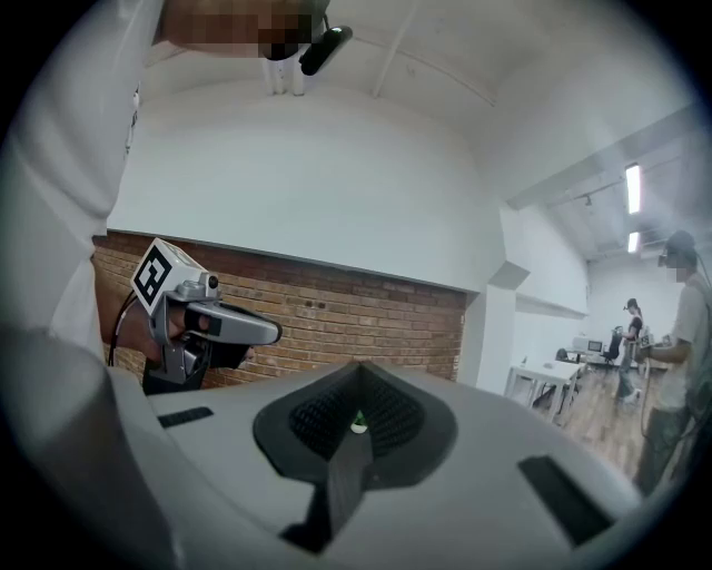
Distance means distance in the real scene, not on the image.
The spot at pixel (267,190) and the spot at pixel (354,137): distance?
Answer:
713 millimetres
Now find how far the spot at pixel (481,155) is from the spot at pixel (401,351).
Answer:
1882 millimetres
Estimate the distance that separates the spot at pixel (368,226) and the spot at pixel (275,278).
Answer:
606 millimetres
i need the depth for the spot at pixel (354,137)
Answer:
963 millimetres
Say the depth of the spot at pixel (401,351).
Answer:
1022 millimetres
